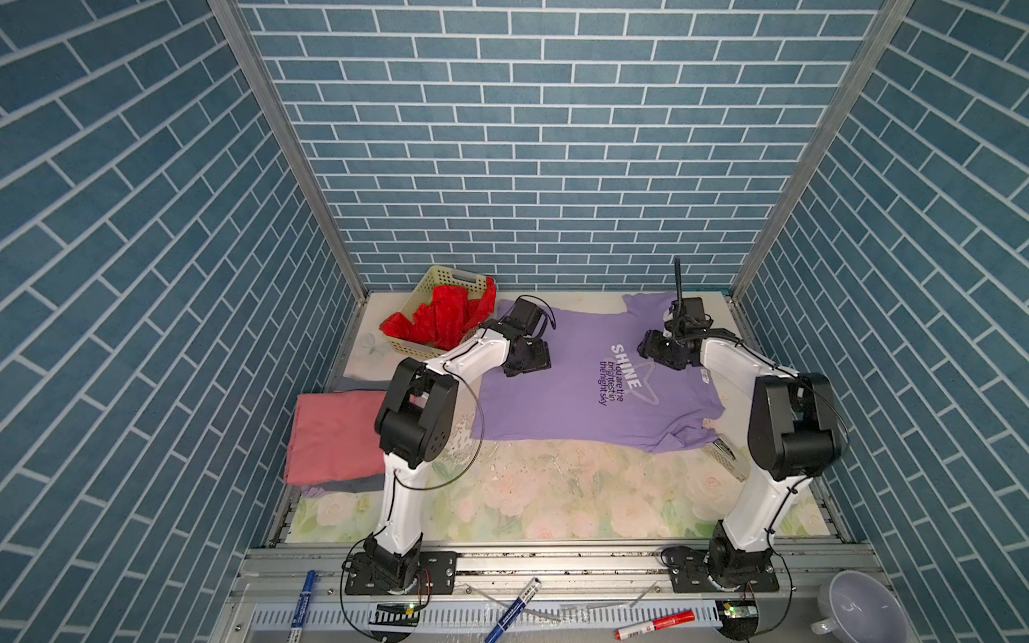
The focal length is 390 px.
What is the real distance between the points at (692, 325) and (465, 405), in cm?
56.4
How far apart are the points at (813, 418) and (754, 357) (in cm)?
11.4
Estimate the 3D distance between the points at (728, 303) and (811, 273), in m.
0.307
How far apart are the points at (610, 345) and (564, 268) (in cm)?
28.4
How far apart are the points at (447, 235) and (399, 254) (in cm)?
17.3
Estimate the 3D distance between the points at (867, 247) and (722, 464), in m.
0.540
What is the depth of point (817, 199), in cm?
94.0
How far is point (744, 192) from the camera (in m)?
1.020
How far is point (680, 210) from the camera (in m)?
1.055
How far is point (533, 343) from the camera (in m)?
0.912
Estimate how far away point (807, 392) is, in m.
0.553
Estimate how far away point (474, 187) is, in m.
1.005
